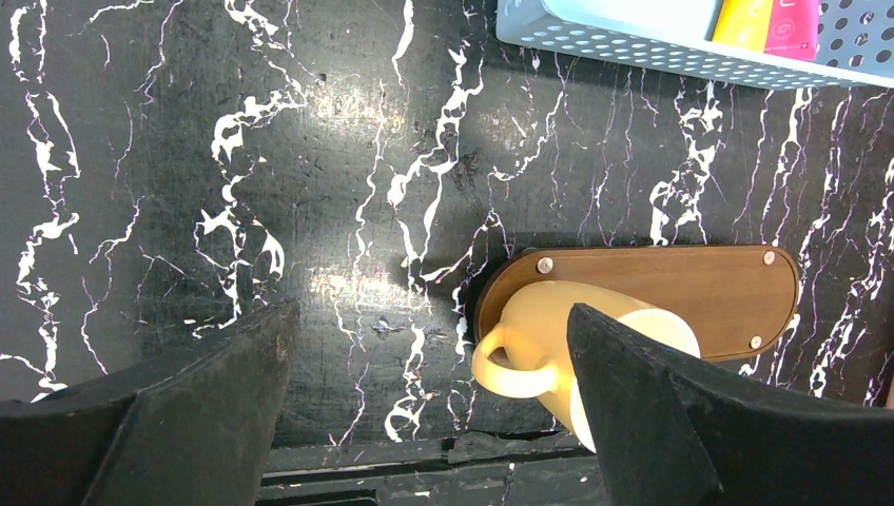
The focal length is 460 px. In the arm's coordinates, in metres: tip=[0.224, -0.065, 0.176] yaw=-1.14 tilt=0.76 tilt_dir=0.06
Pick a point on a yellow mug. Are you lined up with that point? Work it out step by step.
Yellow mug: pixel (529, 332)
Spot straight below the gripper: (356, 243)
Offset right in the picture ≈ 0.083 m
Offset up in the picture ≈ -0.044 m
Picture right, in the arm's axes = (cos(yaw), sin(yaw)) = (cos(-1.14), sin(-1.14)) = (0.418, -0.909)
Picture up, in the arm's axes = (-sin(yaw), cos(yaw)) = (0.909, 0.418)
Move = offset right × picture right + offset up × picture up = 0.083 × (0.418, -0.909) + (-0.044) × (0.909, 0.418) = (-0.005, -0.094) m
Goal = tip + move = (0.224, -0.065) + (-0.005, -0.094) = (0.219, -0.159) m
Length of the move = √((-0.005)² + (-0.094)²) = 0.094 m
Lined up (within 0.02 m)? 0.094 ≥ 0.02, so no
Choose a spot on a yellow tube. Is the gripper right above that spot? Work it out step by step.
Yellow tube: pixel (734, 23)
Spot straight below the gripper: (356, 243)
Offset right in the picture ≈ 0.282 m
Offset up in the picture ≈ 0.156 m
Picture right, in the arm's axes = (cos(yaw), sin(yaw)) = (cos(-1.14), sin(-1.14)) = (0.418, -0.909)
Picture up, in the arm's axes = (-sin(yaw), cos(yaw)) = (0.909, 0.418)
Move = offset right × picture right + offset up × picture up = 0.282 × (0.418, -0.909) + 0.156 × (0.909, 0.418) = (0.260, -0.191) m
Goal = tip + move = (0.224, -0.065) + (0.260, -0.191) = (0.484, -0.256) m
Length of the move = √(0.260² + (-0.191)²) = 0.323 m
Lined up (within 0.02 m)? 0.323 ≥ 0.02, so no
